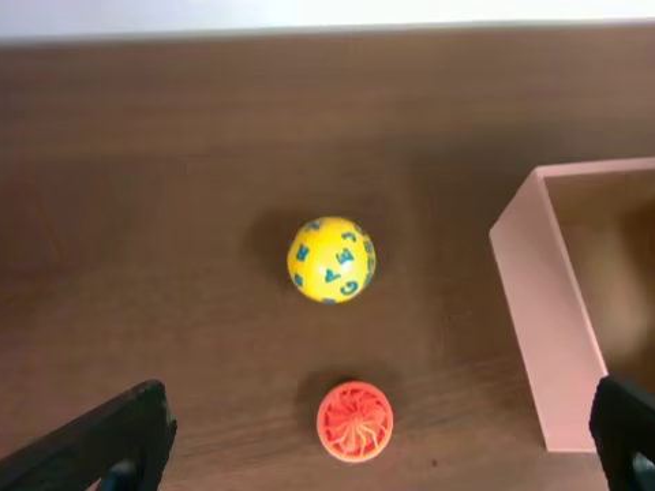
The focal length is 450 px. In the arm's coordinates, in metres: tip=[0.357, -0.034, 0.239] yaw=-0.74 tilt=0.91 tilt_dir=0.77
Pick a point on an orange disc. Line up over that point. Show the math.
Orange disc: at (355, 419)
Spot straight below the gripper: (354, 440)
Error right in the image ≈ -0.001 m
Error up in the image ≈ 0.013 m
Image right, in the arm's axes = (cos(yaw), sin(yaw)) = (cos(-0.74), sin(-0.74)) = (0.738, -0.674)
Image up, in the arm's axes = (-sin(yaw), cos(yaw)) = (0.674, 0.738)
Move = error right × image right + error up × image up = -0.001 × (0.738, -0.674) + 0.013 × (0.674, 0.738) = (0.008, 0.010) m
New position = tip + move = (0.357, -0.034) + (0.008, 0.010) = (0.365, -0.024) m
Distance to move = √(0.008² + 0.010²) = 0.013 m
Already lined up (within 0.02 m)? 0.013 < 0.02, so yes
